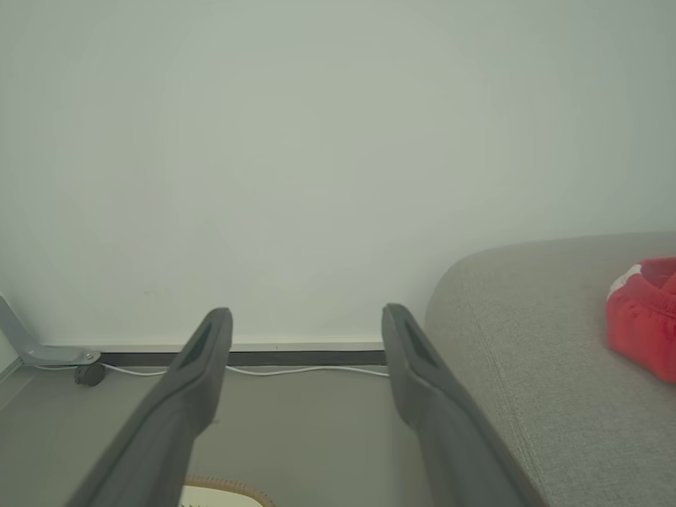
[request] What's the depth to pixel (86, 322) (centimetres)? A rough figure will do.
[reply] It's roughly 86 cm from the lens.
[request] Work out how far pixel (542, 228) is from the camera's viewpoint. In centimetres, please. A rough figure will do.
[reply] Roughly 68 cm.
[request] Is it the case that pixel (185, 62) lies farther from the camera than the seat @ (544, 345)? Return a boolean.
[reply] True
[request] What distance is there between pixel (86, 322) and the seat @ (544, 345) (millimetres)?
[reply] My estimate is 963 mm.
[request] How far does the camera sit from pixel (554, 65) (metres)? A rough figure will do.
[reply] About 0.56 m.
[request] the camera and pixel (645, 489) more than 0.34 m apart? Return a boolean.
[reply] False
